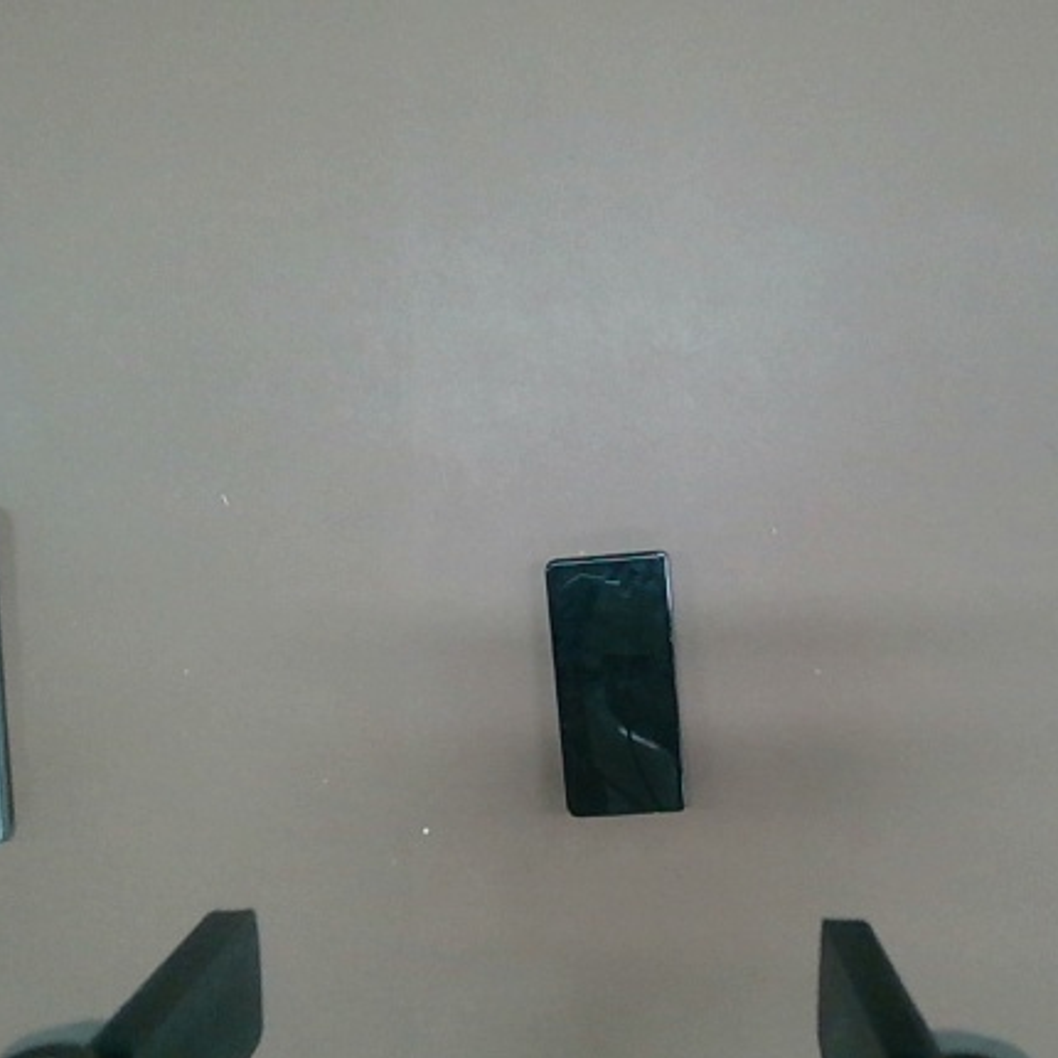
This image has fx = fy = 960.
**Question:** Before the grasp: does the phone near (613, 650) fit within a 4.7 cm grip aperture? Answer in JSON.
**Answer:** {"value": false}

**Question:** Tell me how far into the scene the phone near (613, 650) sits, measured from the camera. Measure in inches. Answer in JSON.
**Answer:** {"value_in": 22.1}

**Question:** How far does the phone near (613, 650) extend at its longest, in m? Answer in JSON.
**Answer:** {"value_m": 0.154}

